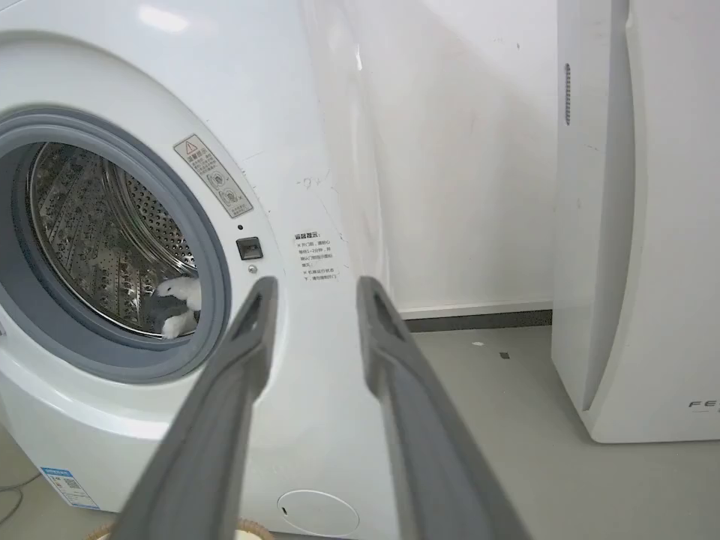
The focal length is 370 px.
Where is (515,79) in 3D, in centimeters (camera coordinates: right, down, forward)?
(28.8, -35.7, 72.0)

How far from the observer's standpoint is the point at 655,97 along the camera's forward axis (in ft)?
1.29

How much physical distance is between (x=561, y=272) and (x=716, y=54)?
363 mm

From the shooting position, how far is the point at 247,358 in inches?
3.33

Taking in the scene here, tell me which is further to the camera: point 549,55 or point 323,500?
point 549,55

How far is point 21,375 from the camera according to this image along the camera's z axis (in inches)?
18.20

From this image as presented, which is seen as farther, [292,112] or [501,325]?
[501,325]

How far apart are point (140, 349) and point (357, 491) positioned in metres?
0.36

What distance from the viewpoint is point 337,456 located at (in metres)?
0.45

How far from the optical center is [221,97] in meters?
0.27

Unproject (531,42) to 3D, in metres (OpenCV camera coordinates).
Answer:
(0.307, -0.411, 0.694)

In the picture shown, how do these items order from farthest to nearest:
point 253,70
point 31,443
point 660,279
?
point 31,443, point 660,279, point 253,70

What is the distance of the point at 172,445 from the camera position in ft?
0.20

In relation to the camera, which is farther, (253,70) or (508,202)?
(508,202)

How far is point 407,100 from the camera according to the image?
2.458ft

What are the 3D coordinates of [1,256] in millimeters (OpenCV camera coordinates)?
(-453, -17, 406)

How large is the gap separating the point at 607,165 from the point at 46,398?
801mm

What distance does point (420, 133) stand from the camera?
0.78 m

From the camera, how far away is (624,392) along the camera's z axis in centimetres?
57.3

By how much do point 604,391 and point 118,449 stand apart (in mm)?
721

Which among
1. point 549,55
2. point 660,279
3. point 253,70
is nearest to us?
point 253,70

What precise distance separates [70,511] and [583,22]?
1127 millimetres

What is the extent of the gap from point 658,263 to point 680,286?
4.5cm
